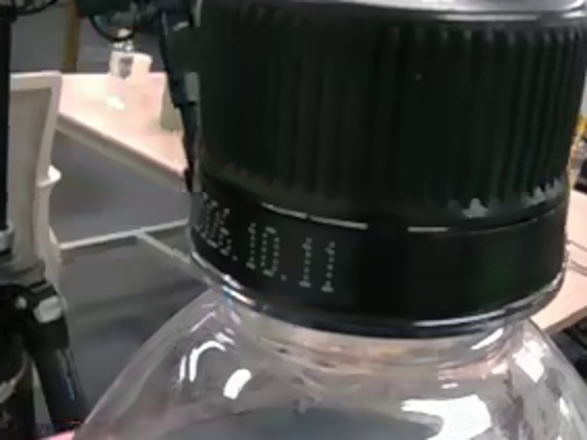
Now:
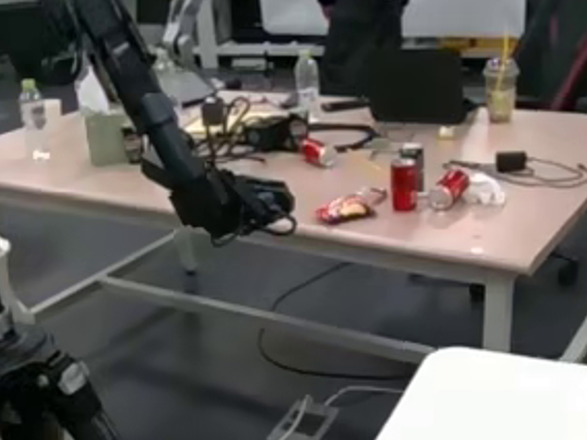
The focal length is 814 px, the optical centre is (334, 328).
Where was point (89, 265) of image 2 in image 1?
[133, 219]
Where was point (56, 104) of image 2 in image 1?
[146, 60]
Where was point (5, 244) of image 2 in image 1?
[55, 175]
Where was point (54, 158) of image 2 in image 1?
[127, 109]
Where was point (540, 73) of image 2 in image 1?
out of view
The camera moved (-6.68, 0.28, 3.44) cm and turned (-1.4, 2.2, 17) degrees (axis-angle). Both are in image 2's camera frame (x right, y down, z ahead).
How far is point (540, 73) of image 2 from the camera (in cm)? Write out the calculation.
Match in image 1: out of view, so can't triangulate
Estimated depth ≈ 293.0 cm
